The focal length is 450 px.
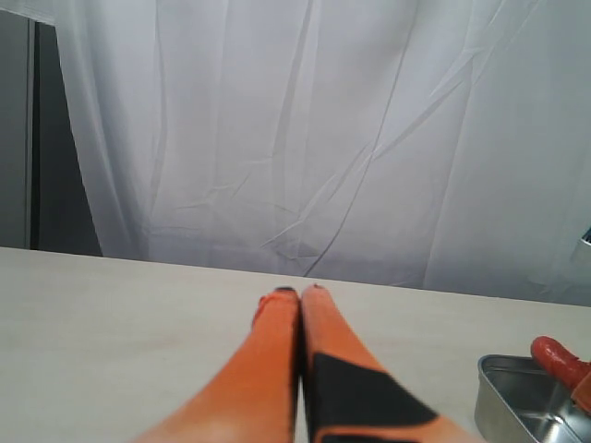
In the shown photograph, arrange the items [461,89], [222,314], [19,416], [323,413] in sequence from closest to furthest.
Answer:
[323,413]
[19,416]
[222,314]
[461,89]

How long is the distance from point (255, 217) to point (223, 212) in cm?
5.4

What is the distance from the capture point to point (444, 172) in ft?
2.579

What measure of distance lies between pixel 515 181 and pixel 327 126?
347 mm

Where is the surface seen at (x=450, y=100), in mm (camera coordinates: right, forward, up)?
(256, 752, 165)

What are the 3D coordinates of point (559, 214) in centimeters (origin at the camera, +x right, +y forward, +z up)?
(47.6, 82.6, -2.6)

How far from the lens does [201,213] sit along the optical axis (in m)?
0.772

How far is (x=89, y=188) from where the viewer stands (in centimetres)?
77.5

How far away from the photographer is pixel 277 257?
31.70 inches

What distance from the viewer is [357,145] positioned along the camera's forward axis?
76.4 cm

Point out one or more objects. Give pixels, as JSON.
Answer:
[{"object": "sausage", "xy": [559, 354]}, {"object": "lunch box", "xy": [517, 406]}]

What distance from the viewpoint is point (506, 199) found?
31.85 inches

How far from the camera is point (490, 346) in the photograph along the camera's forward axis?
0.622 m

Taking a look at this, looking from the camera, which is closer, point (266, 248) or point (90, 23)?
point (90, 23)

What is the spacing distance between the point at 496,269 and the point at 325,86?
46.4 centimetres

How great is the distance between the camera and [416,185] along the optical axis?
79.0 cm

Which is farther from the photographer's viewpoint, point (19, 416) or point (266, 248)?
point (266, 248)

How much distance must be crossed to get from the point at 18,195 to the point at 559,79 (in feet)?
3.207
